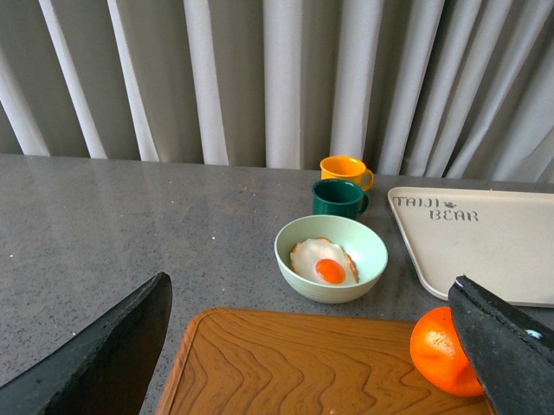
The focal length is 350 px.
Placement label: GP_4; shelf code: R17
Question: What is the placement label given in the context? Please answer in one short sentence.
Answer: The placement label is GP_4.

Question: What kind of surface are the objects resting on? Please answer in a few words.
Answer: A grey, speckled tabletop

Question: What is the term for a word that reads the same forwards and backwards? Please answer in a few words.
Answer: A palindrome

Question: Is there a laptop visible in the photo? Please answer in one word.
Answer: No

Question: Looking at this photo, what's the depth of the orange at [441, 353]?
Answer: 0.280 metres

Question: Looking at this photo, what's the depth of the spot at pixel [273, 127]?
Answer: 0.663 metres

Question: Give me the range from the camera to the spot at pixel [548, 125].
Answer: 0.607 metres

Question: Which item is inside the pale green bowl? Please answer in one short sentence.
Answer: An item resembling a fried egg is inside the pale green bowl.

